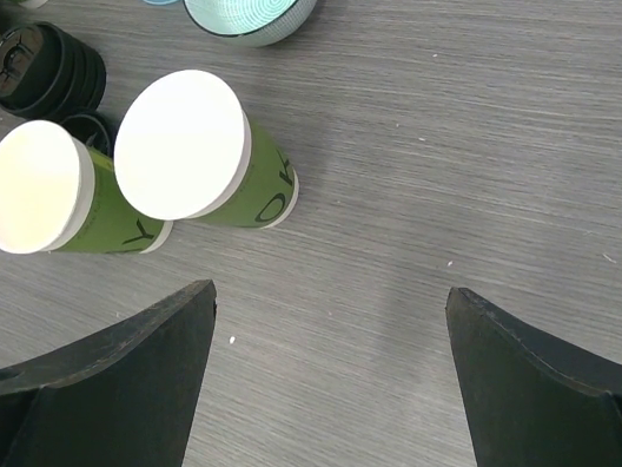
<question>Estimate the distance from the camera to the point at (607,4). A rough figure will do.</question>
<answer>Somewhere near 29 centimeters.</answer>
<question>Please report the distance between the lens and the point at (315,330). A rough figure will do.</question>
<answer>Estimated at 33 centimeters.</answer>
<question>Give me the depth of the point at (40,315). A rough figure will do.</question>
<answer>Somewhere near 43 centimeters.</answer>
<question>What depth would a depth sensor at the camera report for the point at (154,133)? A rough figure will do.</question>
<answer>Somewhere near 28 centimeters.</answer>
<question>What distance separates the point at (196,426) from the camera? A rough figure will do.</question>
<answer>It's about 36 centimeters away.</answer>
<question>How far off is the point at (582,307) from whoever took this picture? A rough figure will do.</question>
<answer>27 centimeters from the camera.</answer>
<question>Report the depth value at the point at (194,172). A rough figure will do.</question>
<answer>Maybe 26 centimeters.</answer>
